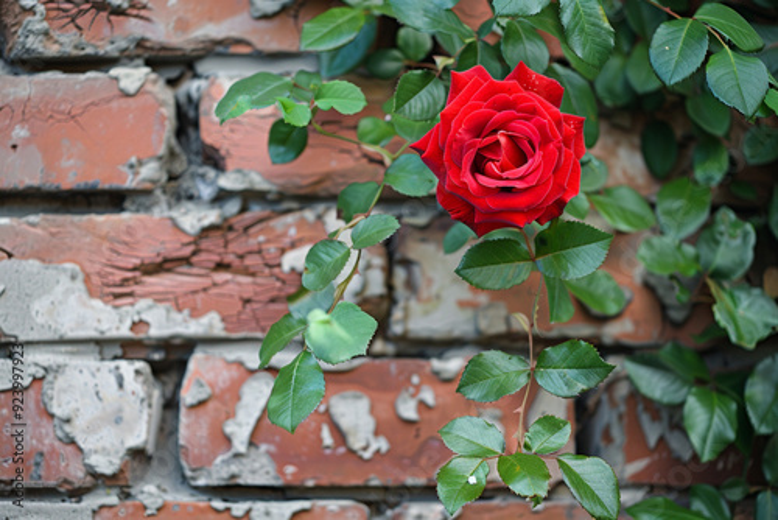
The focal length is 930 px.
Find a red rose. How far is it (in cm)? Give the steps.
Position in the image: (504, 150)
Edges: (503, 226), (518, 64)
Size in the image = √((518 − 503)² + (226 − 64)²) = 163 px
Actual size ≈ 8.4 cm
Depth = focal length × actual size ÷ size in the image = 930 × 8.4 ÷ 163 = 47.9 cm
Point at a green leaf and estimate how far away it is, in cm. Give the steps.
Position in the image: (296, 391)
Edges: (280, 425), (311, 354)
Size in the image = √((311 − 280)² + (425 − 354)²) = 77 px
Actual size ≈ 4.1 cm
Depth = focal length × actual size ÷ size in the image = 930 × 4.1 ÷ 77 = 49.5 cm
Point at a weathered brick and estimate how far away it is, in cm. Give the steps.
Position in the image: (332, 425)
Edges: (179, 432), (571, 416)
Size in the image = √((571 − 179)² + (432 − 416)²) = 392 px
Actual size ≈ 25.1 cm
Depth = focal length × actual size ÷ size in the image = 930 × 25.1 ÷ 392 = 59.5 cm
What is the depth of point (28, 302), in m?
0.586
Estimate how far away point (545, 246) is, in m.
0.529
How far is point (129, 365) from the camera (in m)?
0.589
